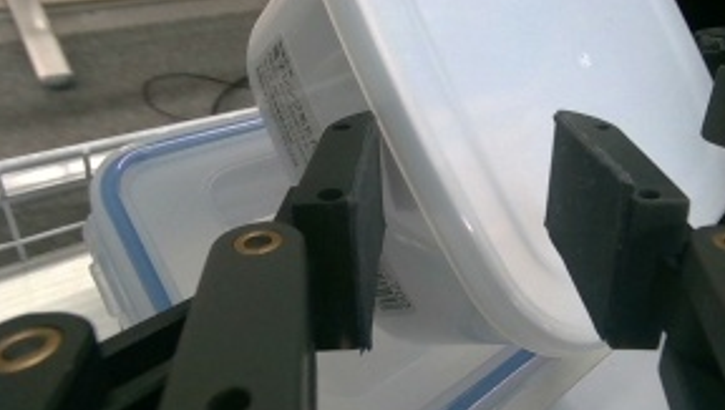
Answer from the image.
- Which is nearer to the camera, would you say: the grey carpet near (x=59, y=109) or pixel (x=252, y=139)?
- Pixel (x=252, y=139).
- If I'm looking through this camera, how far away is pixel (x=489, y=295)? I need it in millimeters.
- Approx. 128mm.
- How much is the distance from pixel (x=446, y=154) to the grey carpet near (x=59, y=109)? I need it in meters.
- Approx. 1.404m.
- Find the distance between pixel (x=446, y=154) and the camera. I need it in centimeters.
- Approx. 12.8cm.
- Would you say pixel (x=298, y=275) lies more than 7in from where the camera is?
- No.
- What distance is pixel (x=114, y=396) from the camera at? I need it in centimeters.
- Approx. 6.8cm.
